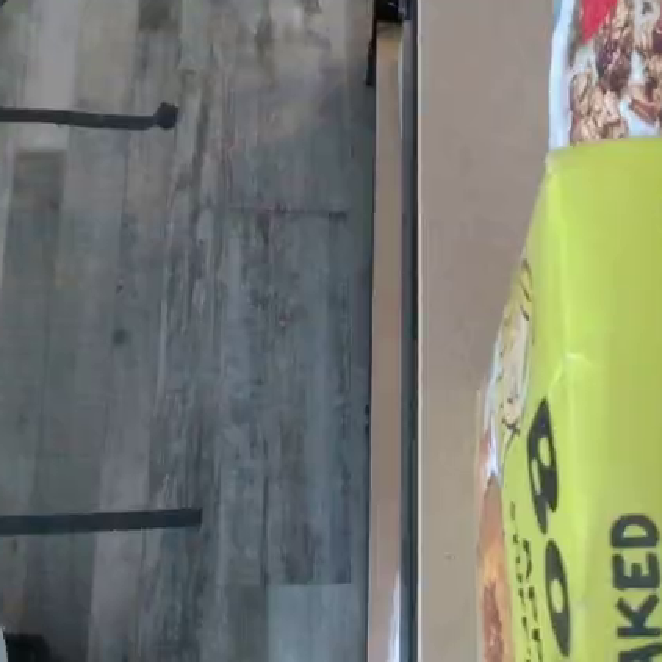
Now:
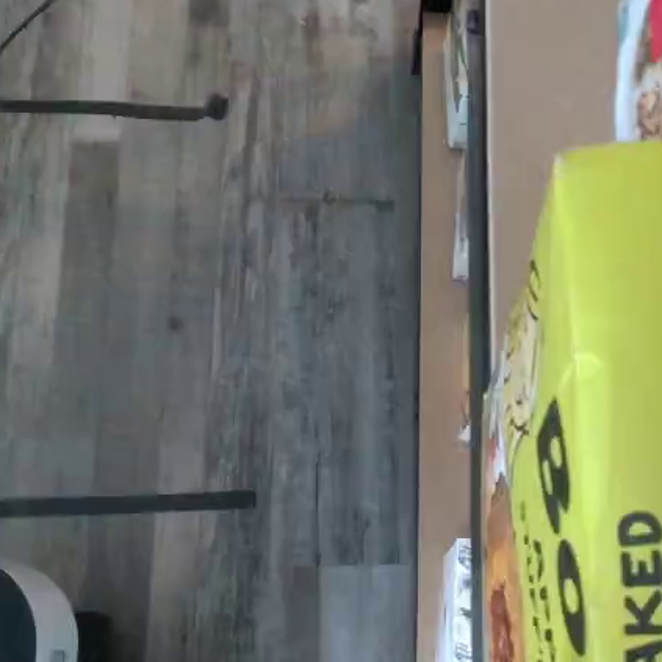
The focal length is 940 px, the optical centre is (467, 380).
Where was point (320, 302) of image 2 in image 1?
[270, 315]
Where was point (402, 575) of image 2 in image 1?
[353, 594]
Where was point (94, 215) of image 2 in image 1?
[37, 225]
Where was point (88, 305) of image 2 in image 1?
[29, 318]
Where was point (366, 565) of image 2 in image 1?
[316, 584]
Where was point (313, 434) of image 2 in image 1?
[263, 449]
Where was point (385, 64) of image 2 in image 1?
[339, 76]
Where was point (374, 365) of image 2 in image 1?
[326, 379]
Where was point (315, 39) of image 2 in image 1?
[267, 49]
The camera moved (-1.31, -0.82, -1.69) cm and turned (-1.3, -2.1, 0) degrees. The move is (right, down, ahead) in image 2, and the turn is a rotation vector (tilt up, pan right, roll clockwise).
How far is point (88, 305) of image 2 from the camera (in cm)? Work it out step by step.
Same point in image 1: (29, 318)
Lens distortion: small
With the camera's turn undone = (29, 318) rotated by (1.3, 2.1, 0) degrees = (70, 298)
Shift in x = 70 − 88 = -18 px
Pixels from centre = 70 − 467 = -397 px
Depth = (focal length × move right − pixels from centre × move ahead) / shift = (940 × (-1.31) − (-397) × (-1.69)) / (-18) = (-1231.4 − 670.93) / (-18) = -1902.33 / (-18) = 105.7 cm
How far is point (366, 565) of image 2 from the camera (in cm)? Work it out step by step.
Same point in image 1: (316, 584)
Lens distortion: small
With the camera's turn undone = (316, 584) rotated by (1.3, 2.1, 0) degrees = (352, 561)
Shift in x = 352 − 366 = -14 px
Pixels from centre = 352 − 467 = -115 px
Depth = (focal length × move right − pixels from centre × move ahead) / shift = (940 × (-1.31) − (-115) × (-1.69)) / (-14) = (-1231.4 − 194.35) / (-14) = -1425.75 / (-14) = 101.8 cm
